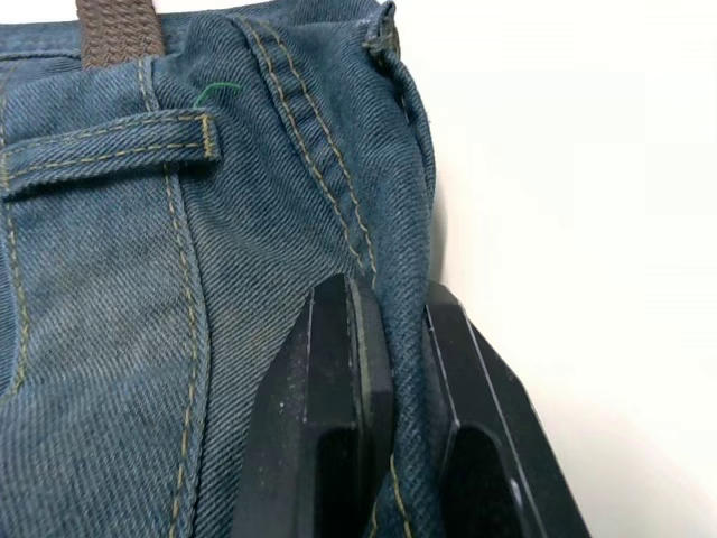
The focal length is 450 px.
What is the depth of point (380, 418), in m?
0.063
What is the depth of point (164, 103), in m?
0.110
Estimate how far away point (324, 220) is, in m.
0.107
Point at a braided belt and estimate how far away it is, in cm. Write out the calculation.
Position in the image: (117, 28)
Endpoints: (82, 34), (161, 26)
Apparent size = sqrt((161 - 82)^2 + (34 - 26)^2) = 79 px
Real size ≈ 2.2 cm
Distance from the camera = focal length * real size / apparent size = 450 * 2.2 / 79 = 12.5 cm
